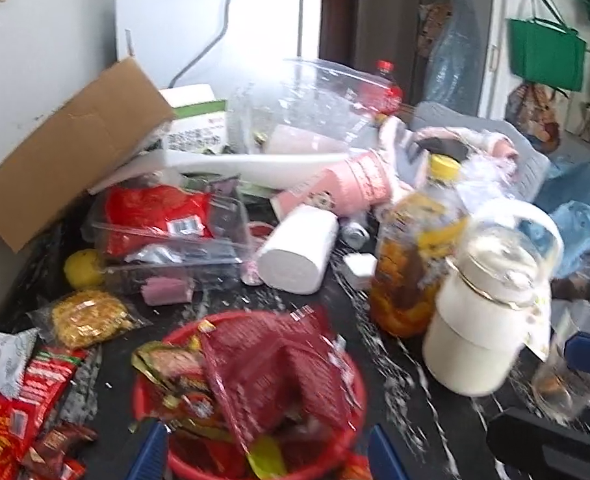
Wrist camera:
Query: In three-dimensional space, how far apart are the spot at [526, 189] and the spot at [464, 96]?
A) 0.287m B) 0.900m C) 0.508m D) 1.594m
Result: D)
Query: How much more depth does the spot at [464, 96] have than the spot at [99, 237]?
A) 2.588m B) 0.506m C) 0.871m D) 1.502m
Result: D)
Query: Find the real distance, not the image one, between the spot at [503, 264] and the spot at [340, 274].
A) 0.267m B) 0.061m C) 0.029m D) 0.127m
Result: A)
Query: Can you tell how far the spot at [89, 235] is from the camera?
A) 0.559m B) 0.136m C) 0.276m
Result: A)
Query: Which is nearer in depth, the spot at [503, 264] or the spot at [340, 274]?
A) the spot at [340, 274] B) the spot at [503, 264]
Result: B)
